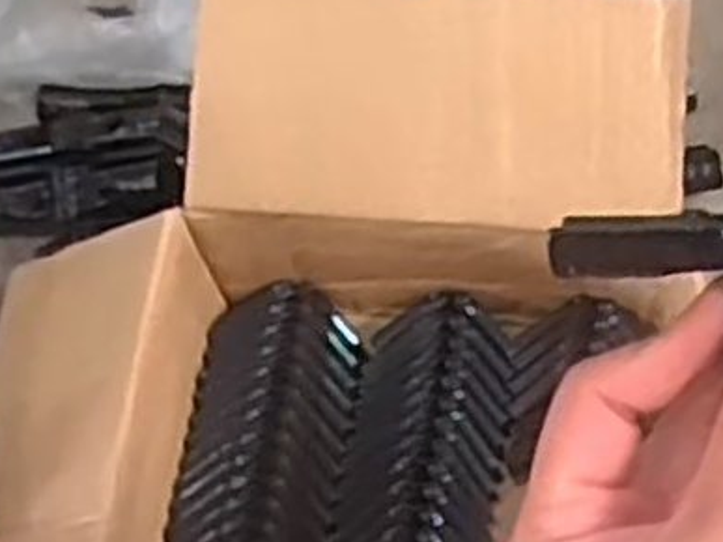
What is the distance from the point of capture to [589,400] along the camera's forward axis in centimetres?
33.4

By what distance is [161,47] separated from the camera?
2.817 ft

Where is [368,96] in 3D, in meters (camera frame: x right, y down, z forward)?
(0.005, -0.094, 0.724)

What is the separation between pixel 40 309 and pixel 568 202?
29.0cm

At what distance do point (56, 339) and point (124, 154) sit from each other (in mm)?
172

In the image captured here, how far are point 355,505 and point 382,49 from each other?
250 millimetres

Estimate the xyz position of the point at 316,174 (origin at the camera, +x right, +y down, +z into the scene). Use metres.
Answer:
(-0.022, -0.051, 0.724)

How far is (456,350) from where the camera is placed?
2.593ft

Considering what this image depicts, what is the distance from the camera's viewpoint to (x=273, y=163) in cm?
72.4

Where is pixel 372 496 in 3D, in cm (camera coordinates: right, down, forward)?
(0.8, 12.4, 75.3)

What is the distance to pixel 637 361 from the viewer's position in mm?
334

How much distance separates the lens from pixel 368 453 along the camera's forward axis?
30.12 inches

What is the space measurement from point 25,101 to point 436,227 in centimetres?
33.1

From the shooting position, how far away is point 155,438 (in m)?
0.752

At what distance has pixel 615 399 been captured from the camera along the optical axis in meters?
0.334

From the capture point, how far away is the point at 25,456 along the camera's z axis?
0.729 meters

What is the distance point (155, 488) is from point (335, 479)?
94 mm
